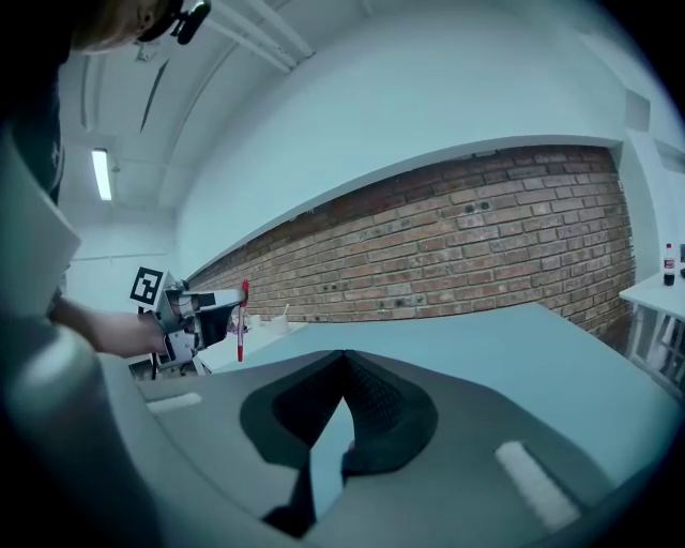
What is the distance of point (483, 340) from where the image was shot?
1.195ft

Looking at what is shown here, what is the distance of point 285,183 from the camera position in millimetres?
816

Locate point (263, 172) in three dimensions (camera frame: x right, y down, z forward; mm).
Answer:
(-533, -659, 906)

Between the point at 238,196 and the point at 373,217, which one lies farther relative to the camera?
the point at 238,196

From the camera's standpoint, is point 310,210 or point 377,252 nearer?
point 377,252

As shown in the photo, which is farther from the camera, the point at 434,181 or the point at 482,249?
the point at 434,181

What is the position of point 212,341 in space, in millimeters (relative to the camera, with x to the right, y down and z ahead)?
(-225, 118, 219)

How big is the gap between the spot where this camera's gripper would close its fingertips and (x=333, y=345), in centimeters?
54.5

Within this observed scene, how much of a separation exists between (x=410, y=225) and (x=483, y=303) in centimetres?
45.1

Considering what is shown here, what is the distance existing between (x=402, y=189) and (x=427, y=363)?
0.673 m

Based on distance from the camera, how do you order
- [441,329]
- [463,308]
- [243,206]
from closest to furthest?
1. [441,329]
2. [463,308]
3. [243,206]

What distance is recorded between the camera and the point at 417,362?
1.235 feet

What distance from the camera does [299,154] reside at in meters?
0.752

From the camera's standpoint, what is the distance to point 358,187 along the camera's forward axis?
0.700 meters

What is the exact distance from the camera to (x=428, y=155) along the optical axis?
491 millimetres

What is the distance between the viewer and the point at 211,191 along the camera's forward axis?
1.381 metres

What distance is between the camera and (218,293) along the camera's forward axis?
0.211 metres

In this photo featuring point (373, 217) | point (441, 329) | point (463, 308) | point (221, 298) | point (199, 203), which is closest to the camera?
point (221, 298)

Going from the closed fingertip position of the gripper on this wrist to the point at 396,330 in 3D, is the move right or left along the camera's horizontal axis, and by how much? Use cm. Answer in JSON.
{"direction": "right", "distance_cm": 21.7}

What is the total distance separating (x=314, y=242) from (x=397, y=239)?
462 mm

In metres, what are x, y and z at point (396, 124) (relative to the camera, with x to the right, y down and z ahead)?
(0.209, -0.602, 0.506)

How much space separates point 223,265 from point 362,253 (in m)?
1.590

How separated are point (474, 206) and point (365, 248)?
51.2cm

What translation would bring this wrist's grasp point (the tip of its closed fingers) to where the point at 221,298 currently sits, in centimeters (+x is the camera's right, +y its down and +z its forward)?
(-18.3, -1.4, 10.6)

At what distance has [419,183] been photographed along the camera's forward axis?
0.619m

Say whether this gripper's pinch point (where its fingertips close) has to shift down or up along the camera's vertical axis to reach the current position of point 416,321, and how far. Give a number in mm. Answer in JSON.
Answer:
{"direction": "down", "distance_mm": 159}

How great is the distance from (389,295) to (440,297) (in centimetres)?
22.6
